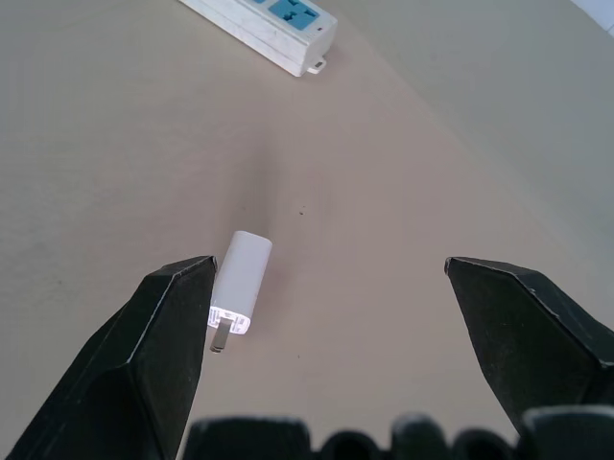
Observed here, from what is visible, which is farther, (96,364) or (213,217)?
(213,217)

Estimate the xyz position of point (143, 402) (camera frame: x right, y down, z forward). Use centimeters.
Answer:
(-2.5, 2.8, 6.0)

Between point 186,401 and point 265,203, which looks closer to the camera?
point 186,401

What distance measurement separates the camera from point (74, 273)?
0.205 meters

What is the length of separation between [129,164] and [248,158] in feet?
0.268

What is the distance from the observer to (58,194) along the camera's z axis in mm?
224

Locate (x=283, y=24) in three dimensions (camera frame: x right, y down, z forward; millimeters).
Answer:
(-14, -159, 291)

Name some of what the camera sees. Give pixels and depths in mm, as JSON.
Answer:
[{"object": "charger", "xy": [239, 280], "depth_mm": 209}]

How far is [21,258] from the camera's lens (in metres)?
0.202

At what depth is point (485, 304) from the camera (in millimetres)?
83

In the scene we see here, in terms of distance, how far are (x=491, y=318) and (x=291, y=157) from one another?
23.2cm

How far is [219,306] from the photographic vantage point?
0.652 feet

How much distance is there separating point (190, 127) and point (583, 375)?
10.62 inches

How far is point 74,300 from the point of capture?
19.9cm

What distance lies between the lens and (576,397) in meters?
0.061

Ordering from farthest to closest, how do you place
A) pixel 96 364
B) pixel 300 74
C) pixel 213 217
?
pixel 300 74, pixel 213 217, pixel 96 364

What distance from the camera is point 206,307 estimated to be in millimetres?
96

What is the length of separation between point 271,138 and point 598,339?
0.264 meters
